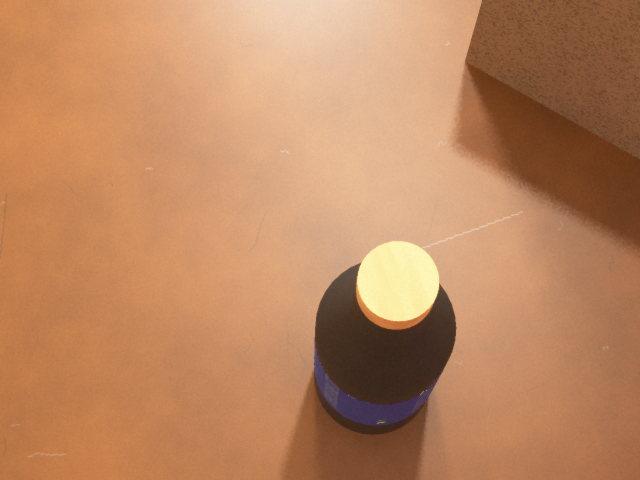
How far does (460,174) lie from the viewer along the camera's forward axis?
32.13 inches

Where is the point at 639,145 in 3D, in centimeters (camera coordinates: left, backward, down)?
(-16.6, -80.3, -4.9)

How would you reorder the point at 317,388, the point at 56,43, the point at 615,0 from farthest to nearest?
the point at 56,43
the point at 317,388
the point at 615,0

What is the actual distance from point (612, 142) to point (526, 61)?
0.235 ft

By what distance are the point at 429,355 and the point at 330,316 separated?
4.4 cm

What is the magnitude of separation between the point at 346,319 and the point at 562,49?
207 mm

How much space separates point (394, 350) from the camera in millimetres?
616

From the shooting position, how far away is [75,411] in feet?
2.575

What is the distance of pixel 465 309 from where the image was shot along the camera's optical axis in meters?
0.799

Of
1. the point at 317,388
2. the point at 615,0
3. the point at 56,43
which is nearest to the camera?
the point at 615,0

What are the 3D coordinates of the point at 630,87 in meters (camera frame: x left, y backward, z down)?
(-0.150, -0.745, -0.074)

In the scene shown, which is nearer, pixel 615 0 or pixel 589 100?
pixel 615 0

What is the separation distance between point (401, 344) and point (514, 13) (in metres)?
0.210

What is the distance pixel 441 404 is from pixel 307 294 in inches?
3.51

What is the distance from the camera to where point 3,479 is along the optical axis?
0.776 meters

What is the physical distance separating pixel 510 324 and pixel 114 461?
0.702 ft

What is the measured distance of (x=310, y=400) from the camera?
787 millimetres

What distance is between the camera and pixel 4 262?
803 mm

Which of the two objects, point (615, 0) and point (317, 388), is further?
point (317, 388)

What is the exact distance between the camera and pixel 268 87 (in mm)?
827

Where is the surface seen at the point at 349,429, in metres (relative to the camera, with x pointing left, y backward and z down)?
(-0.015, -0.783, 0.096)

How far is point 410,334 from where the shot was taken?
1.958 ft
